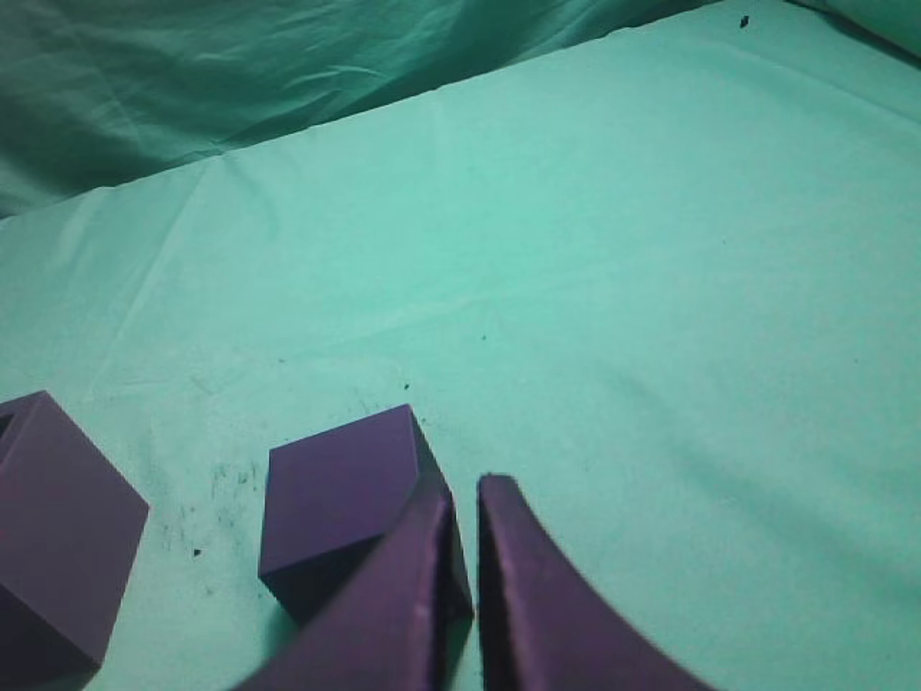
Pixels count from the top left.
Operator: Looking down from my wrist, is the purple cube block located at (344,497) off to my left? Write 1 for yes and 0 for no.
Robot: 1
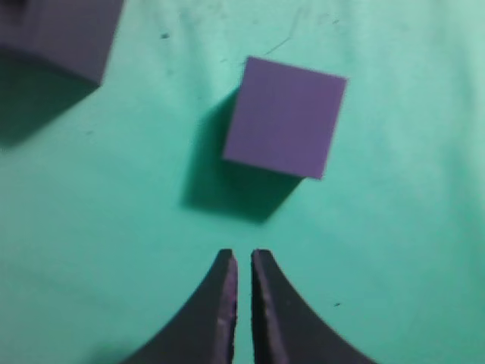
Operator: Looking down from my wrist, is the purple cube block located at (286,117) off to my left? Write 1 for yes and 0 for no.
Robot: 0
